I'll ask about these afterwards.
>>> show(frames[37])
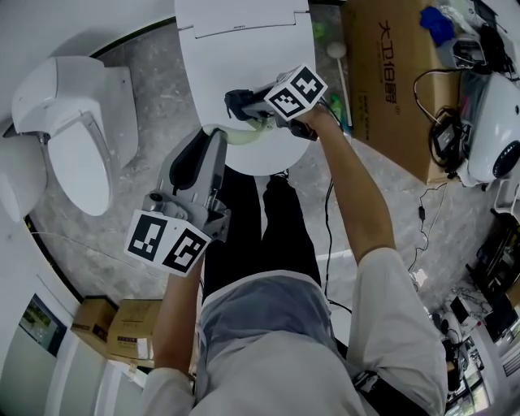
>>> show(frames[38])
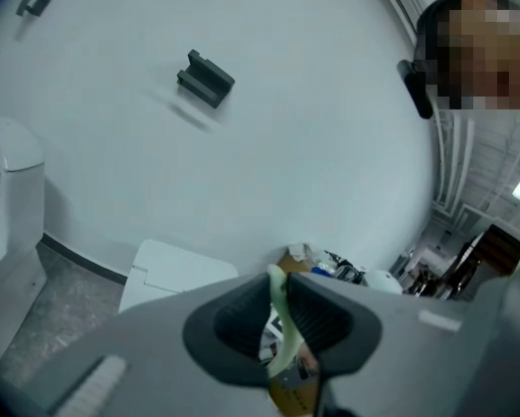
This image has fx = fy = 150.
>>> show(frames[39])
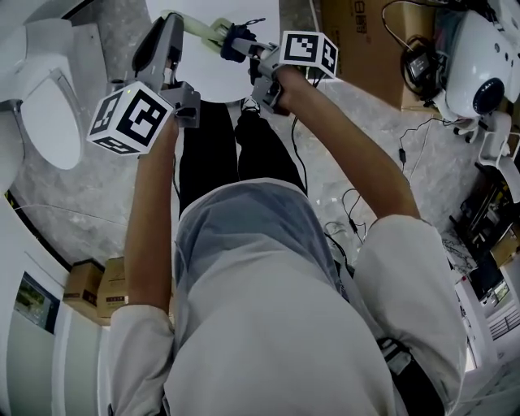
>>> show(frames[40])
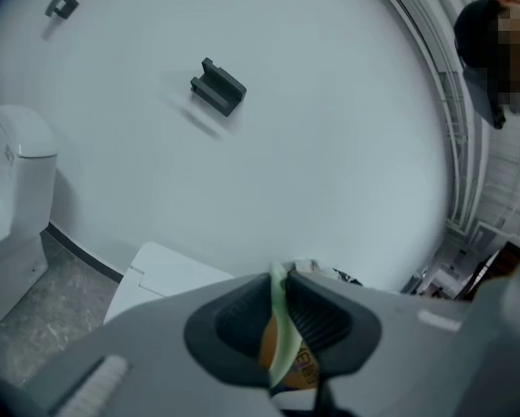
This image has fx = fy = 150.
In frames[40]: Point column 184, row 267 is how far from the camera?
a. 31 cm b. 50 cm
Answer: b.
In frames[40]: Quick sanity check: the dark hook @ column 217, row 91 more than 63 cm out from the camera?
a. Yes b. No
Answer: b.
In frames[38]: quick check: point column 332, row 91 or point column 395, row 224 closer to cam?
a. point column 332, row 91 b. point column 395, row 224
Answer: a.
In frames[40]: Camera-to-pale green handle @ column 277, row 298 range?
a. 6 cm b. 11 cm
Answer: b.
